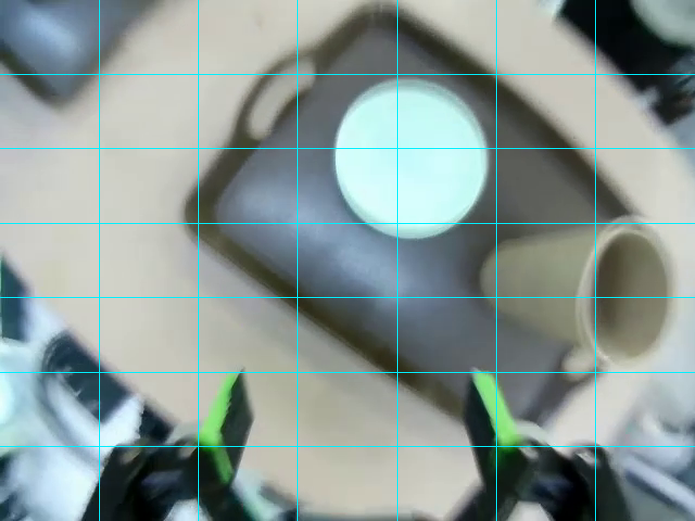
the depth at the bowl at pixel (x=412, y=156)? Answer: 0.298 meters
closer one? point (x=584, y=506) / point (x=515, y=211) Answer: Point (x=584, y=506)
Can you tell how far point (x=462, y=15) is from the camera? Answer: 0.335 meters
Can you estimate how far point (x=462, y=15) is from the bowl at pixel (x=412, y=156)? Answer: 0.188 meters
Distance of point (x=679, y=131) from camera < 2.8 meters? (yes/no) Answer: Yes
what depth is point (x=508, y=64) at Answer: 0.340 meters
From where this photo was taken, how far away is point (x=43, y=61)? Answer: 0.288 meters
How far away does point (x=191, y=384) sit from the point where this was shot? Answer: 0.325 meters
